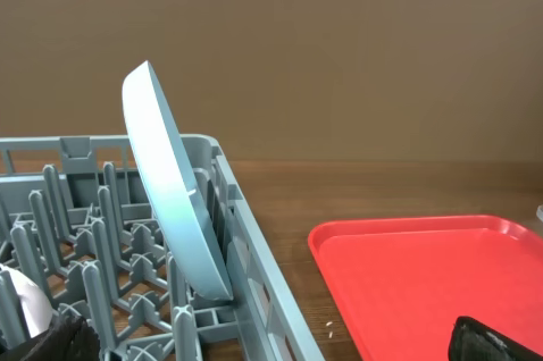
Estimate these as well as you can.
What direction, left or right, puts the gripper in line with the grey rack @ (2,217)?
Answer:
Left
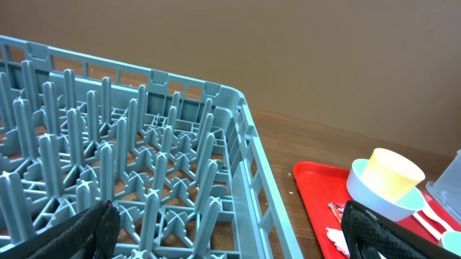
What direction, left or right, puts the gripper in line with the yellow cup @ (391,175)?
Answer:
Right
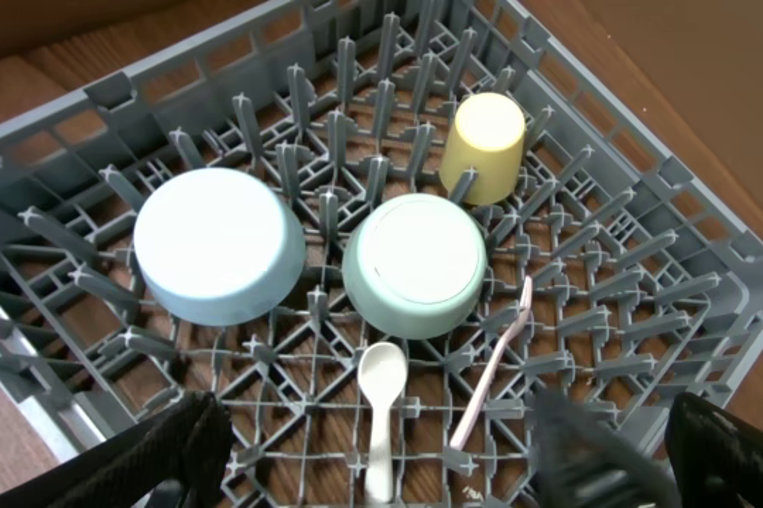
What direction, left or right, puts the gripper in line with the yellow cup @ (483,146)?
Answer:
Right
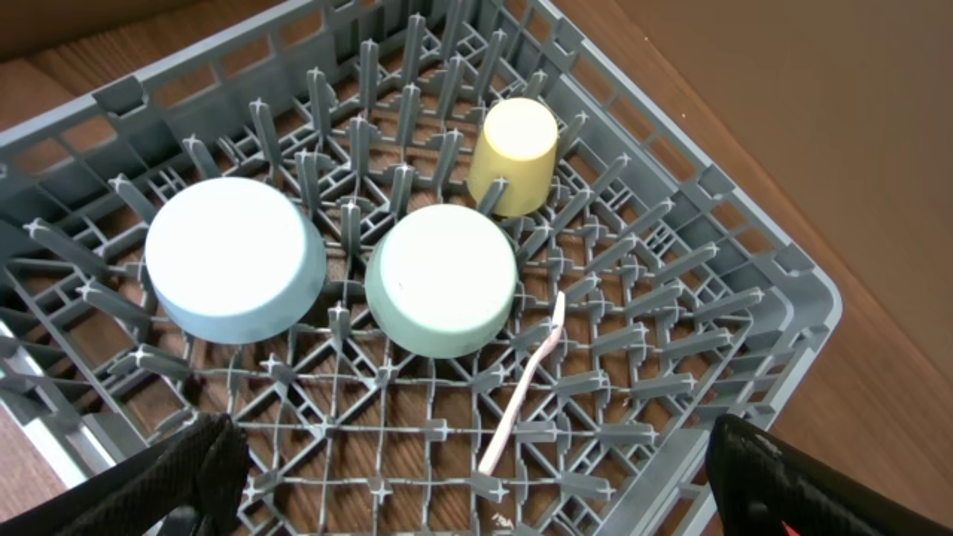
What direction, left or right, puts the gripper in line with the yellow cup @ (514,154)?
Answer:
Right
